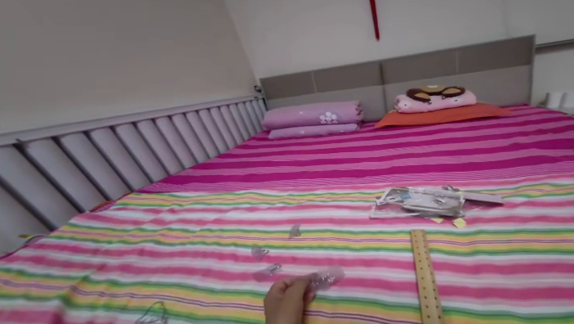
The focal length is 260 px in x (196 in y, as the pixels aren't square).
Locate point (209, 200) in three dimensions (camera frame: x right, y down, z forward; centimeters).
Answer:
(-27.4, 19.3, 103.8)

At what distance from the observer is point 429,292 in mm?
375

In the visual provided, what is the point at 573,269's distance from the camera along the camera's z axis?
1.114ft

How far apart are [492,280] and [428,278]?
0.11 metres

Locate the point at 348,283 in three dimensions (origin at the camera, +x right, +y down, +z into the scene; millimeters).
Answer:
(115, 302, 459)

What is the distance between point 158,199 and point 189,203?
0.17m

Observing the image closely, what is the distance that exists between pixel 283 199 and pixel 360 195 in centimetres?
26.9

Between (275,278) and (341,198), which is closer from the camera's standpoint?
(275,278)

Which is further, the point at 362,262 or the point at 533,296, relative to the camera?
the point at 362,262

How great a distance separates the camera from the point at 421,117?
1.47 m

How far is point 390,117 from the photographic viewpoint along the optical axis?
1.58m

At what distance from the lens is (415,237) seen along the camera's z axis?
1.657ft

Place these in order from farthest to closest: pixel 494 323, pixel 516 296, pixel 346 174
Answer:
1. pixel 346 174
2. pixel 516 296
3. pixel 494 323

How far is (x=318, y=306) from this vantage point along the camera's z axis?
0.44 m

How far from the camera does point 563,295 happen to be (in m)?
0.31

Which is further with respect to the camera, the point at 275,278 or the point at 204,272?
the point at 204,272

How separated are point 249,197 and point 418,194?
592 mm

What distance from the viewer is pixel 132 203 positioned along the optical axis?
1.18 meters

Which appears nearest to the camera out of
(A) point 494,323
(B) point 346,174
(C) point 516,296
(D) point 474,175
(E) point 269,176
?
(A) point 494,323

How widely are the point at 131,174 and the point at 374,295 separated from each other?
1.36 metres

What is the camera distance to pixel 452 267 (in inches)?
16.67

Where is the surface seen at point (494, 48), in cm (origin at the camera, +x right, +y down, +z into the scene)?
(140.7, -103.4, 151.3)

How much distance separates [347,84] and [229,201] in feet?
5.14
